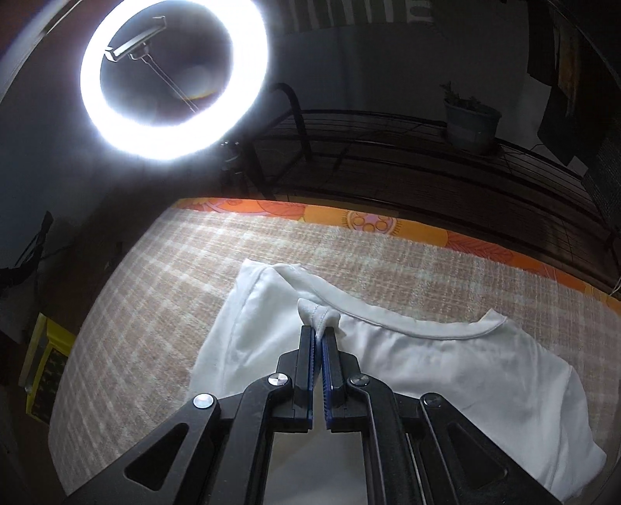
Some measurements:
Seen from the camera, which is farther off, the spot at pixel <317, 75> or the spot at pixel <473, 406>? The spot at pixel <317, 75>.
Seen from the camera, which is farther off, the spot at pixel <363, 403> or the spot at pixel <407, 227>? The spot at pixel <407, 227>.
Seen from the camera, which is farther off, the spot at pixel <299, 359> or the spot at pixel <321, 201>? The spot at pixel <321, 201>.
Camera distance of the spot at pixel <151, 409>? 17 cm.
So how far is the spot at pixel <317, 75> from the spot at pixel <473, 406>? 128 cm.
